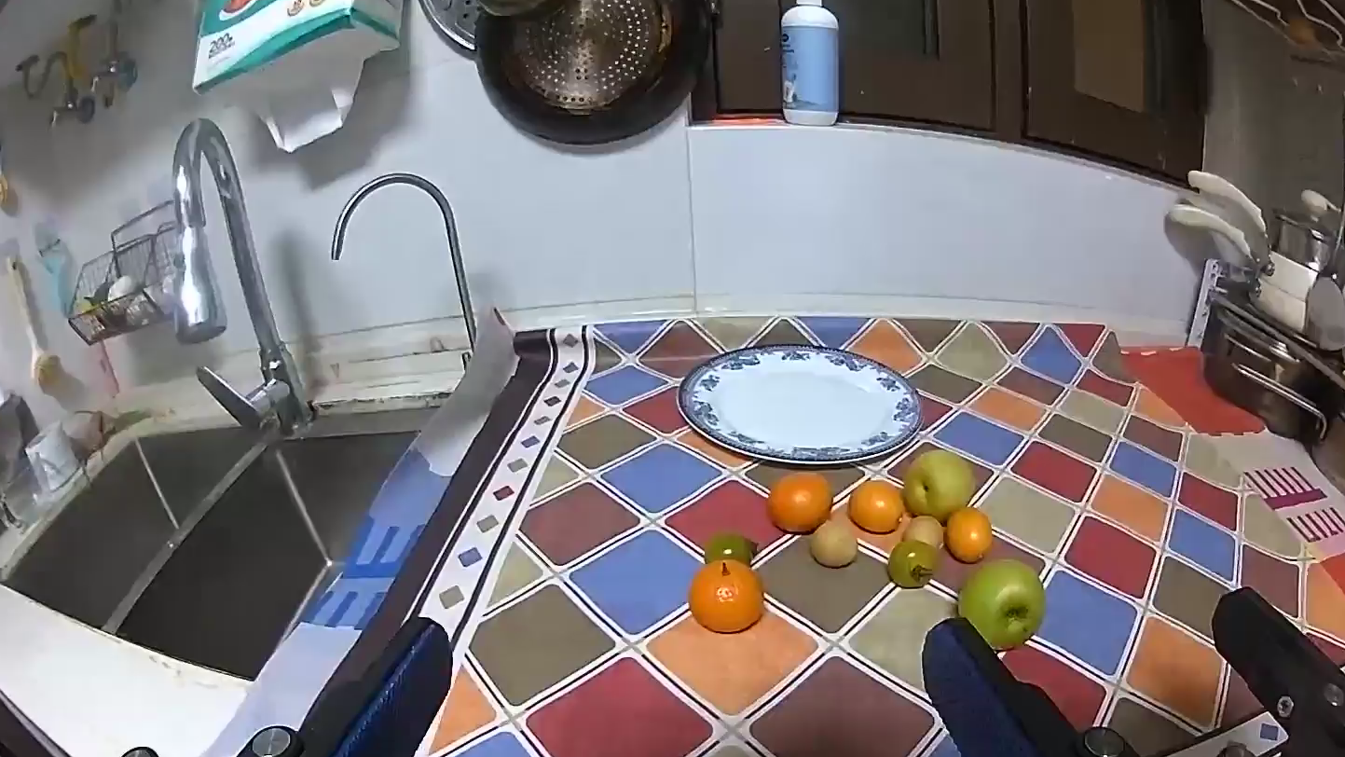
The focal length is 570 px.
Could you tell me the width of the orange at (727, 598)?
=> 1.5 inches
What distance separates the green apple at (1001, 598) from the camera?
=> 10.0 inches
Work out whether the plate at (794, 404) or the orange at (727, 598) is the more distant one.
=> the plate
